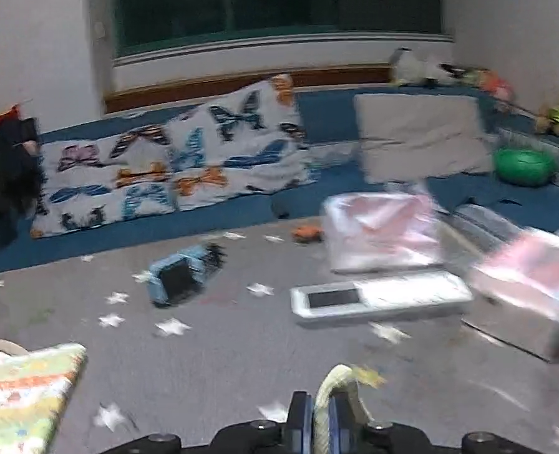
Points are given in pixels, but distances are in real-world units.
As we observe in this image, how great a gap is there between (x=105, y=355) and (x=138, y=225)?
1342 millimetres

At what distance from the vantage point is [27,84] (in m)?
1.92

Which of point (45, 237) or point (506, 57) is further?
point (506, 57)

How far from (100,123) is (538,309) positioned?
1.98m

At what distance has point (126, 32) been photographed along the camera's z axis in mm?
2540

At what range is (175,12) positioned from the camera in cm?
255.8

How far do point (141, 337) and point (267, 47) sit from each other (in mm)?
2409

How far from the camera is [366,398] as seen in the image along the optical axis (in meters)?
0.31

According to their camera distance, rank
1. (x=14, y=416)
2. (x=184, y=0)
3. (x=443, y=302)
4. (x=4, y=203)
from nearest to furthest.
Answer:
(x=14, y=416), (x=443, y=302), (x=4, y=203), (x=184, y=0)

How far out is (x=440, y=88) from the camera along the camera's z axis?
213.3 cm

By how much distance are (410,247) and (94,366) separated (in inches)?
13.30

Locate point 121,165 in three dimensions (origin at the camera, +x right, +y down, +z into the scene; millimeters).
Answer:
(-655, -266, 1845)

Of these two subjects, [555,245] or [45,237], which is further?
[45,237]

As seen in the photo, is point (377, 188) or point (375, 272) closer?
point (375, 272)

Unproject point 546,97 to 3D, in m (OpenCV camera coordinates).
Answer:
(1.275, -0.675, 1.940)

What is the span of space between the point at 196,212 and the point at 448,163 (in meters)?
1.07

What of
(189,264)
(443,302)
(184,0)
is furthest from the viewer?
(184,0)

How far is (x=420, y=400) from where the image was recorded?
0.973 feet

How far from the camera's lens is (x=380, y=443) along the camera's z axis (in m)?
0.09

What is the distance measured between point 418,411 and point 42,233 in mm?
1747

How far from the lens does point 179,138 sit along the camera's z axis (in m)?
1.89

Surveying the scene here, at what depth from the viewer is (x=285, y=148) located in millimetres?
1932

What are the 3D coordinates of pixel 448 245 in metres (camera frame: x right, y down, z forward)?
(0.195, 0.018, 0.515)
